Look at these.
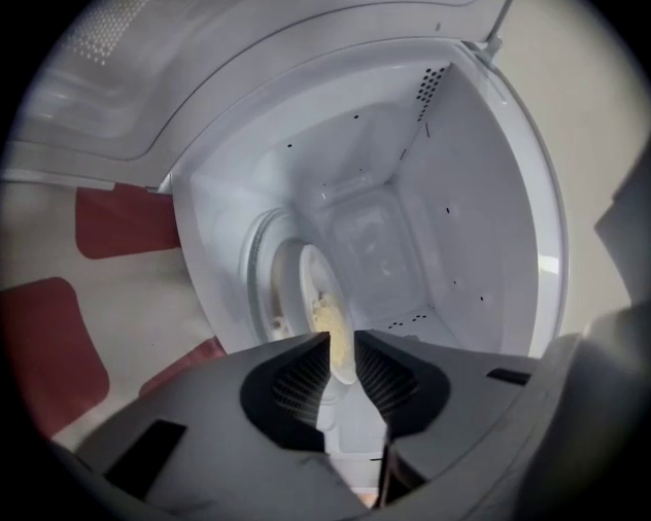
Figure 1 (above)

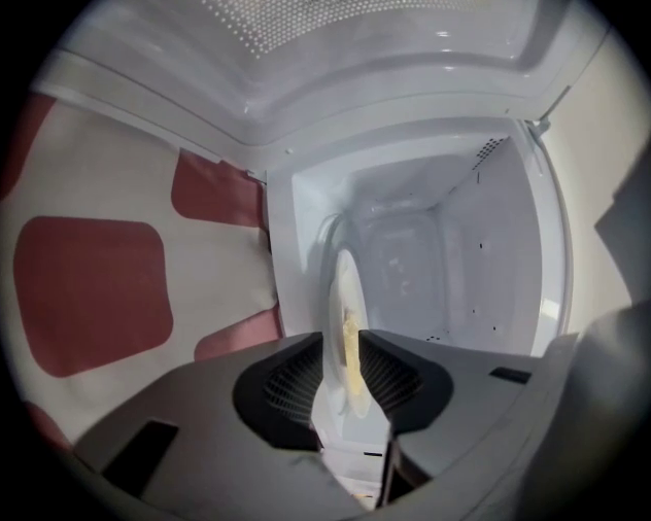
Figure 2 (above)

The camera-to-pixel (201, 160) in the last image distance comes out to 79 millimetres.
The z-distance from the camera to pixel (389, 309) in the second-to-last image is 318 millimetres.
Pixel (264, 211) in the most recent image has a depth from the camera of 132 millimetres.
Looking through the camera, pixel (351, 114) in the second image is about 68 millimetres away.
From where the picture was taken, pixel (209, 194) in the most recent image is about 88 millimetres away.
